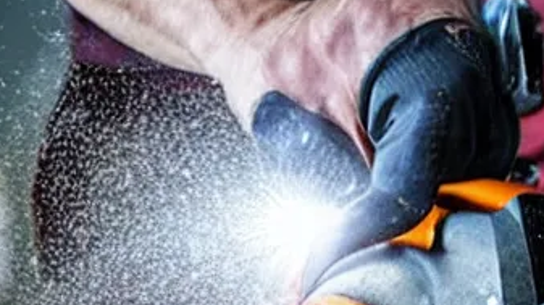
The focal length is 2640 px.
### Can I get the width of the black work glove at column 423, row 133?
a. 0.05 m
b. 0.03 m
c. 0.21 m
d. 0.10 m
d.

